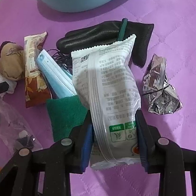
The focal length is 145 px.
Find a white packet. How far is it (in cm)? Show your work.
Position in the image: (108, 83)
Endpoints: (82, 104), (140, 99)
Size in pixels = √((140 - 82)² + (104 - 99)²) = 58 px
Physical size ≈ 4.6 cm
Distance from the camera = focal length · physical size / size in pixels = 145 · 4.6 / 58 = 11.5 cm
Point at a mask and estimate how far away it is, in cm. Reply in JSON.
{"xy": [54, 74], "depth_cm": 19.4}
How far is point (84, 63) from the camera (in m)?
0.13
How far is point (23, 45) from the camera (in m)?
0.27
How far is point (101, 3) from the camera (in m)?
0.26
